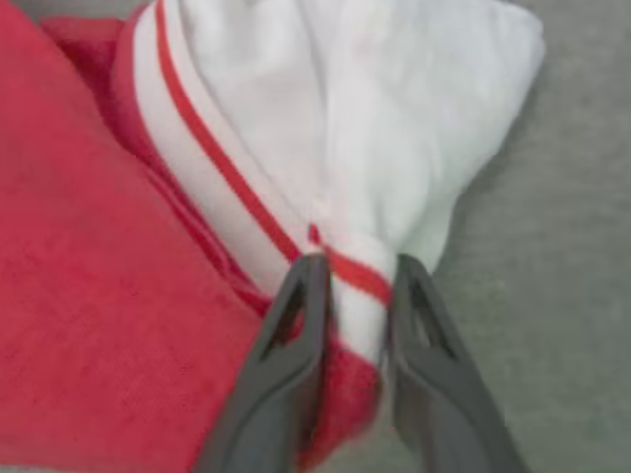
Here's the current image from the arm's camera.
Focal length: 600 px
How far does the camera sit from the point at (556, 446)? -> 0.128 m
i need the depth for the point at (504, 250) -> 0.136 m
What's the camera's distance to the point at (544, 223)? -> 0.134 m
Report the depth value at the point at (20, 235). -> 0.121 m
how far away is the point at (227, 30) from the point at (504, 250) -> 0.079 m
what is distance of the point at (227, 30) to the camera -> 0.128 m
